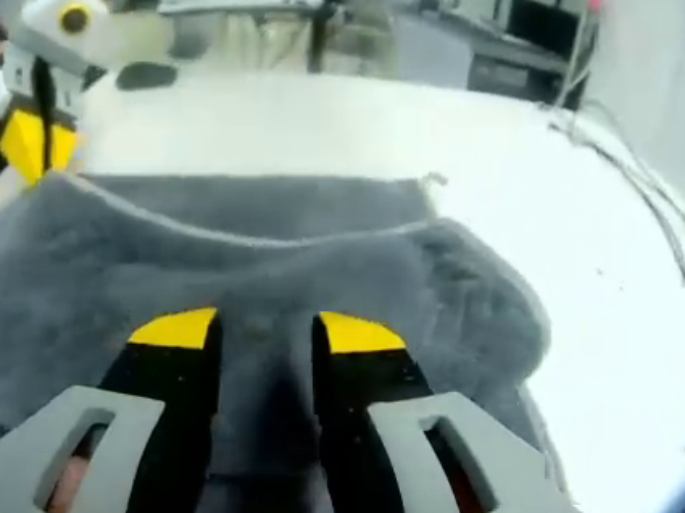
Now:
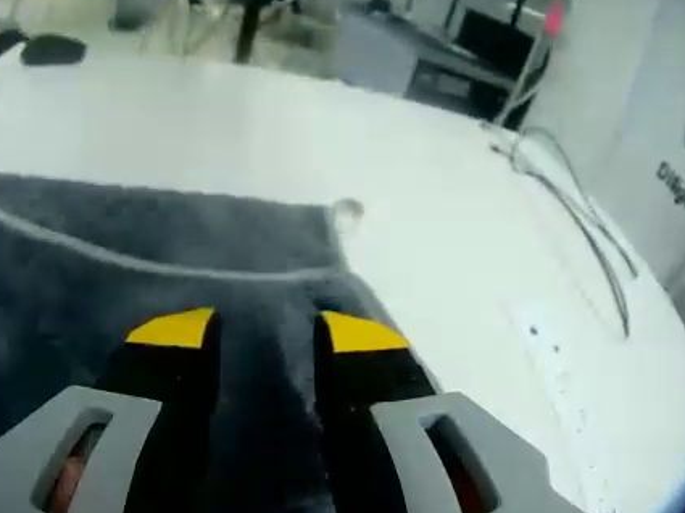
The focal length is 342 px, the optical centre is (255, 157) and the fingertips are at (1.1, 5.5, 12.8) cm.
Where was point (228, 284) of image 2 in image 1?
[349, 244]
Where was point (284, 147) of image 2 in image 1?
[372, 137]
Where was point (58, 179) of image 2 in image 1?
[184, 176]
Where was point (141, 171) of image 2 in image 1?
[254, 165]
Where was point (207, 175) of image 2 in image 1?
[312, 163]
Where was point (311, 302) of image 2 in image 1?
[421, 248]
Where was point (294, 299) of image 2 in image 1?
[406, 248]
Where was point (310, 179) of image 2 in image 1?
[395, 160]
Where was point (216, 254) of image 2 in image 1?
[333, 222]
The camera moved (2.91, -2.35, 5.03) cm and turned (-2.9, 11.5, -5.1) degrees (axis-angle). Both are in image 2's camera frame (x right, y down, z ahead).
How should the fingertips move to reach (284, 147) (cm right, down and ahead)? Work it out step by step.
Same point in image 1: (372, 137)
Lens distortion: small
Corrected for the turn = (372, 137) rotated by (2.9, -11.5, 5.1) degrees = (302, 128)
Shift in y = 128 - 147 = -19 px
Pixels from centre = 128 - 157 = -29 px
Depth = (focal length * move down - pixels from centre * move ahead) / shift = (342 * (-2.35) - (-29) * 5.03) / (-19) = (-803.7 - (-145.87)) / (-19) = -657.83 / (-19) = 34.6 cm
Right of the camera = (x - centre x) * depth / focal length = (284 - 255) * 34.6 / 342 = 2.9 cm
Down from the camera = (y - centre y) * depth / focal length = (147 - 157) * 34.6 / 342 = -1.0 cm
From the fingertips = (right, down, depth) - fingertips = (2.9, -1.0, 34.6) - (1.1, 5.5, 12.8) = (1.8, -6.5, 21.8) cm
Is that point where the fingertips would close? no
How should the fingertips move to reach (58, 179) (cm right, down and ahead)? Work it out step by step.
Same point in image 1: (184, 176)
Lens distortion: too large to triangulate
Depth: about 22.3 cm
Right of the camera: about -14.6 cm
Down from the camera: about 1.7 cm
From the fingertips = (right, down, depth) - fingertips = (-14.6, 1.7, 22.3) - (1.1, 5.5, 12.8) = (-15.7, -3.8, 9.5) cm
Is that point where the fingertips would close? no
